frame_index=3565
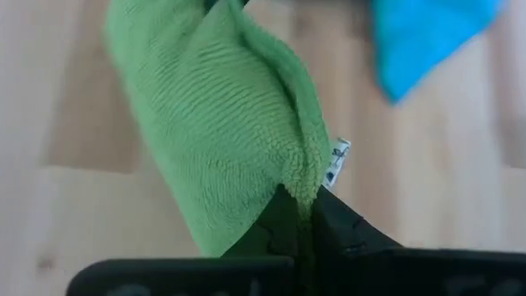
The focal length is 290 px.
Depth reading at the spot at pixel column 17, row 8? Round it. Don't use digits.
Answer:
seven inches
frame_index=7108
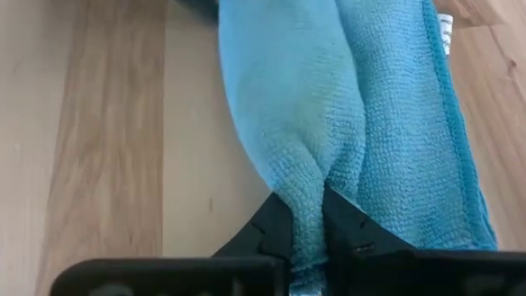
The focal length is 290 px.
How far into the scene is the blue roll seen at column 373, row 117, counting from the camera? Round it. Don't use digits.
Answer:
four inches
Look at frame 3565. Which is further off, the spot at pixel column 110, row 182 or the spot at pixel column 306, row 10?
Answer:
the spot at pixel column 306, row 10
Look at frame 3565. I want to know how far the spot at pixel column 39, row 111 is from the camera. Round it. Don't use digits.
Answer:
six inches
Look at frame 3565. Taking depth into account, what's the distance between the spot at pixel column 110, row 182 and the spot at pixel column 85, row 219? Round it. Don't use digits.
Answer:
one inch
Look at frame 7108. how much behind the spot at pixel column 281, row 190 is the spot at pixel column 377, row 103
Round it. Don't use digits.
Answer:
one inch
